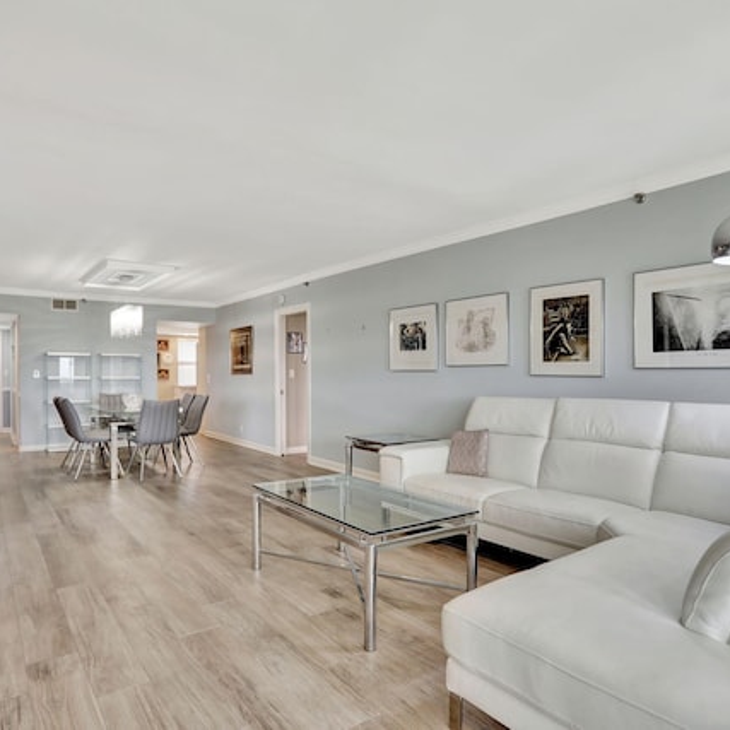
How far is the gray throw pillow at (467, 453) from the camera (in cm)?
388.9
